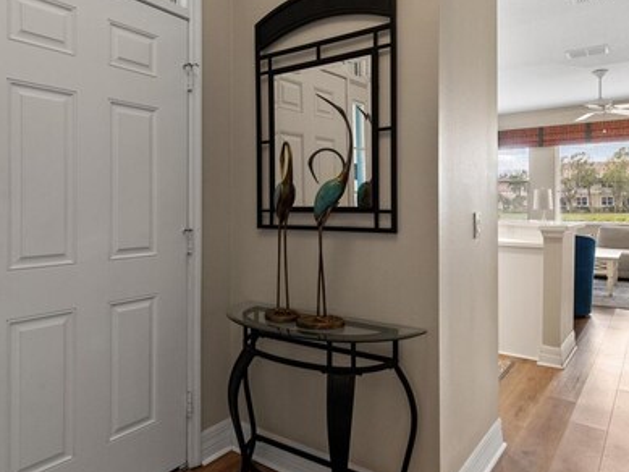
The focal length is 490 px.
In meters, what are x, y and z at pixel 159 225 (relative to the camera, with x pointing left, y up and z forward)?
(0.65, 0.05, 2.04)

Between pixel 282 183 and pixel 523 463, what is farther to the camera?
pixel 523 463

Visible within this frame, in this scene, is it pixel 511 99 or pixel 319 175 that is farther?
pixel 511 99

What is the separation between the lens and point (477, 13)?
83.9 inches

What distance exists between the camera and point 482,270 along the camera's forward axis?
2.26 meters

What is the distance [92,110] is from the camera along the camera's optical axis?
1.76m

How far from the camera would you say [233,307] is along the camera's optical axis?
2.21 meters

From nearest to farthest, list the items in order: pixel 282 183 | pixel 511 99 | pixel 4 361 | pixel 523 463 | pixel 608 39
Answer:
pixel 4 361 → pixel 282 183 → pixel 523 463 → pixel 608 39 → pixel 511 99

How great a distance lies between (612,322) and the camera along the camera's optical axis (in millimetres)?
4804

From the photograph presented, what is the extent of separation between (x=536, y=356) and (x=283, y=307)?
2336mm

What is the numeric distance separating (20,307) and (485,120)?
6.72 feet

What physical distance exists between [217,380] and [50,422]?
0.77 meters

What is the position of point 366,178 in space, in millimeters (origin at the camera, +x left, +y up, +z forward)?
(-201, 229, 1918)

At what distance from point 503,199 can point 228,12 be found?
720cm

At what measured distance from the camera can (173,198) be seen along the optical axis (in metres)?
2.09

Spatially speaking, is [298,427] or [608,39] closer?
[298,427]

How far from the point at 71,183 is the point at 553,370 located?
322 cm

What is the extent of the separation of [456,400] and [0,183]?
181 centimetres

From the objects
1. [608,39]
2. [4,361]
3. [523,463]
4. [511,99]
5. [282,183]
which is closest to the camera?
[4,361]

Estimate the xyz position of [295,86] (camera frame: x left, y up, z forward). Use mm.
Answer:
(86, 651, 2084)

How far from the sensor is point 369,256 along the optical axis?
1942 millimetres

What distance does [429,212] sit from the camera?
1788 mm

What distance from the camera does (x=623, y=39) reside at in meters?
4.41
